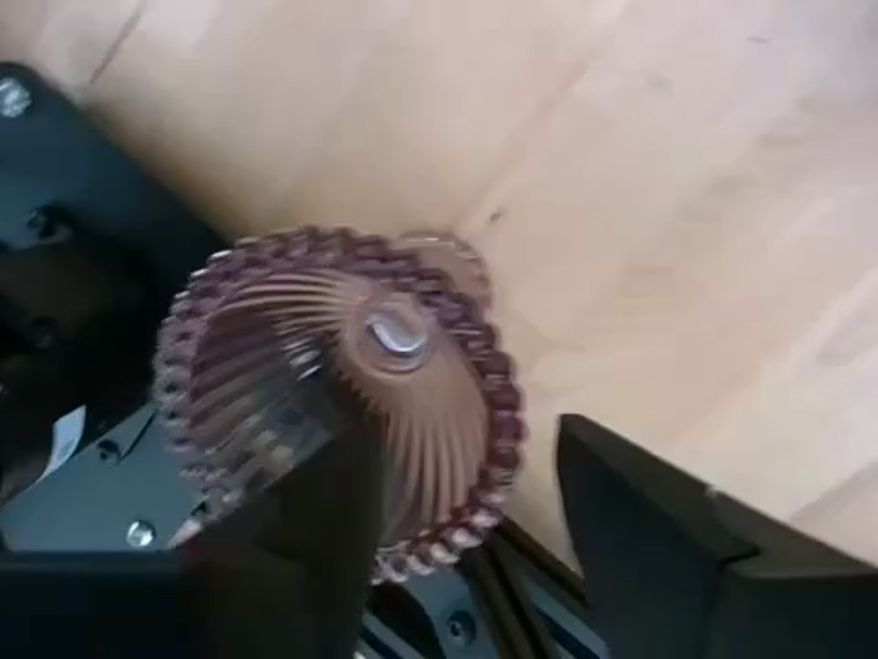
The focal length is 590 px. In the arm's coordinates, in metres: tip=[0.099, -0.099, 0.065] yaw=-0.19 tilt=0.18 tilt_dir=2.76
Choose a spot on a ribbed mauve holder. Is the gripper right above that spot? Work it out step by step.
Ribbed mauve holder: pixel (313, 304)
Going straight down, the gripper lands at: (493, 320)
Gap right in the image ≈ -0.033 m
Gap up in the image ≈ 0.021 m
Image right, in the arm's axes = (cos(yaw), sin(yaw)) = (cos(-0.19), sin(-0.19)) = (0.982, -0.189)
Image up, in the arm's axes = (-sin(yaw), cos(yaw)) = (0.189, 0.982)
Move = gap right * image right + gap up * image up = -0.033 * (0.982, -0.189) + 0.021 * (0.189, 0.982) = (-0.028, 0.027) m
Goal = tip + move = (0.099, -0.099) + (-0.028, 0.027) = (0.071, -0.072) m
Length of the move = sqrt((-0.028)^2 + 0.027^2) = 0.039 m
Lined up (within 0.02 m)? 0.039 >= 0.02, so no
